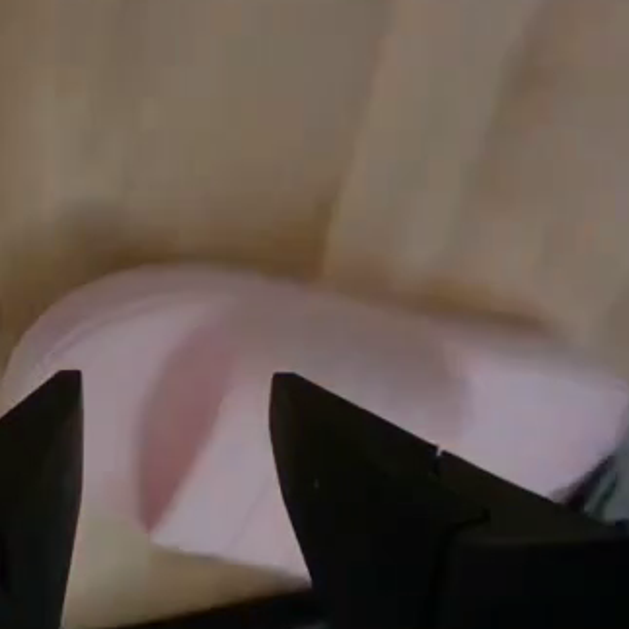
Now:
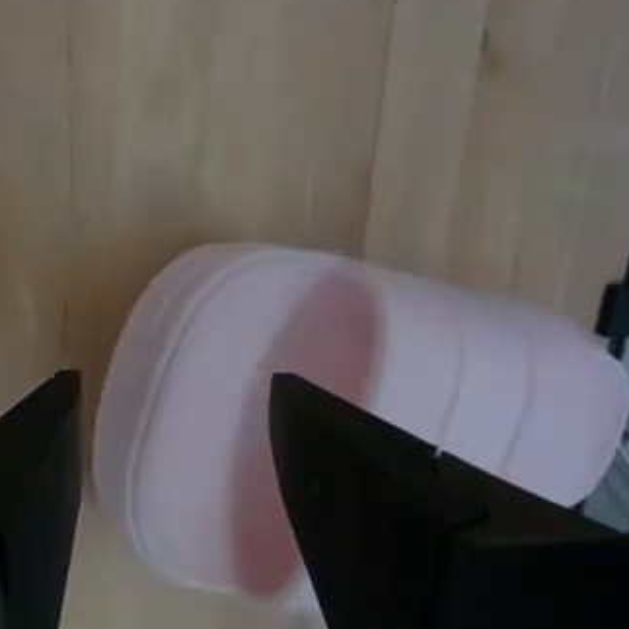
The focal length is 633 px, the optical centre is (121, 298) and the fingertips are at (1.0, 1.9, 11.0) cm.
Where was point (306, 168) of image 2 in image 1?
[252, 199]
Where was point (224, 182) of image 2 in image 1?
[156, 212]
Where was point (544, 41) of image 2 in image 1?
[597, 52]
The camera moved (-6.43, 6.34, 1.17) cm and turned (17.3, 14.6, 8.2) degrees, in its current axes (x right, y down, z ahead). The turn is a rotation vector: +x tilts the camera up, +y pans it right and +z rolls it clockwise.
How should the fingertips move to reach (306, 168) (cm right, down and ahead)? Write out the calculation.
In image 1: (252, 199)
Lens distortion: small
With the camera's turn undone = (252, 199) rotated by (-17.3, -14.6, -8.2) degrees = (87, 386)
Disparity in x = 87 - 306 = -219 px
Pixels from centre = 87 - 121 = -34 px
Depth = (focal length * move right - pixels from centre * move ahead) / disparity = (633 * (-6.43) - (-34) * 1.17) / (-219) = (-4070.19 - (-39.78)) / (-219) = -4030.41 / (-219) = 18.4 cm
Right of the camera = (x - centre x) * depth / focal length = (306 - 121) * 18.4 / 633 = 5.4 cm
Down from the camera = (y - centre y) * depth / focal length = (168 - 298) * 18.4 / 633 = -3.8 cm
From the fingertips = (right, down, depth) - fingertips = (5.4, -3.8, 18.4) - (1.0, 1.9, 11.0) = (4.4, -5.7, 7.4) cm
Would closing now pinch that exact spot? no
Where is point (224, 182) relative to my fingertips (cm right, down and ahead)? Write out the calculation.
In image 1: (156, 212)
Lens distortion: small
With the camera's turn undone = (156, 212) rotated by (-17.3, -14.6, -8.2) degrees = (-7, 413)
Disparity in x = -7 - 224 = -231 px
Pixels from centre = -7 - 121 = -128 px
Depth = (focal length * move right - pixels from centre * move ahead) / disparity = (633 * (-6.43) - (-128) * 1.17) / (-231) = (-4070.19 - (-149.76)) / (-231) = -3920.43 / (-231) = 17.0 cm
Right of the camera = (x - centre x) * depth / focal length = (224 - 121) * 17.0 / 633 = 2.8 cm
Down from the camera = (y - centre y) * depth / focal length = (182 - 298) * 17.0 / 633 = -3.1 cm
From the fingertips = (right, down, depth) - fingertips = (2.8, -3.1, 17.0) - (1.0, 1.9, 11.0) = (1.8, -5.0, 6.0) cm
Would closing now pinch that exact spot? no
